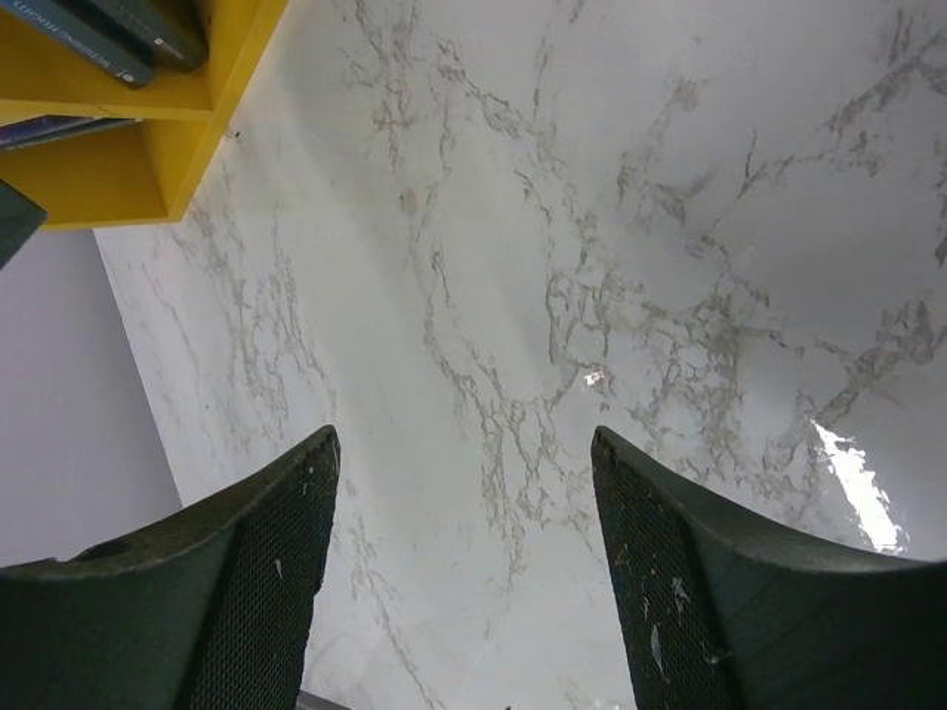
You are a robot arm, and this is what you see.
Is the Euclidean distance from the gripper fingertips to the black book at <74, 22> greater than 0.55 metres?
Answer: nope
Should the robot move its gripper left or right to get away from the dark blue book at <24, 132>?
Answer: right
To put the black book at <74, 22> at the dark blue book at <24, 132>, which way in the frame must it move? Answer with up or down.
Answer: down
